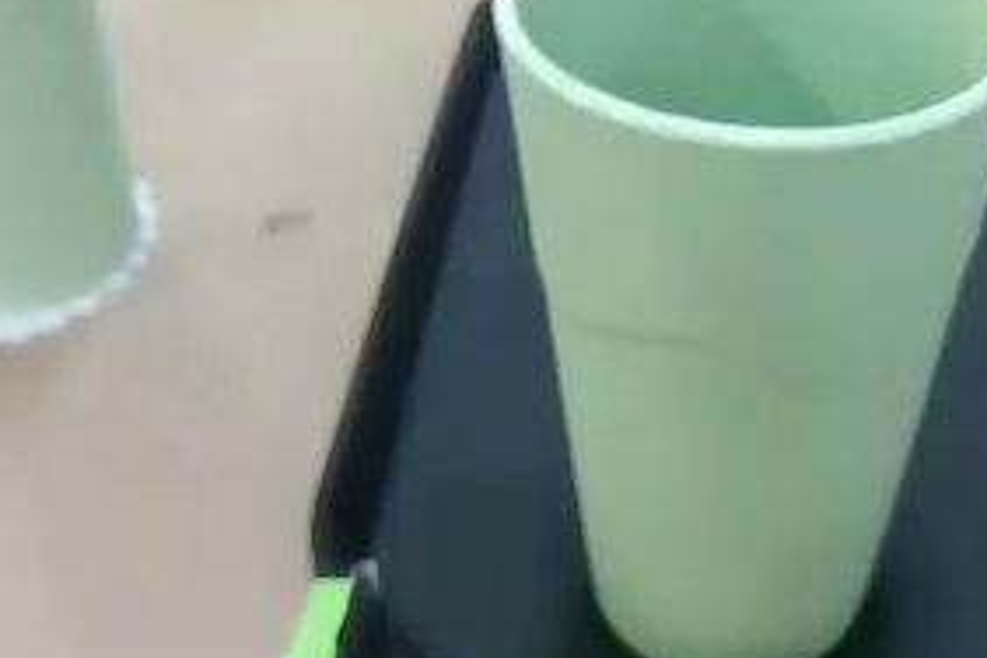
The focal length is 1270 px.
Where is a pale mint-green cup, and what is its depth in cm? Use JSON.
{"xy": [764, 75], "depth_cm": 25.1}
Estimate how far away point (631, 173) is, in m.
0.178
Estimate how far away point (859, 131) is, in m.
0.169
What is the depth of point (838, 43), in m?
0.243
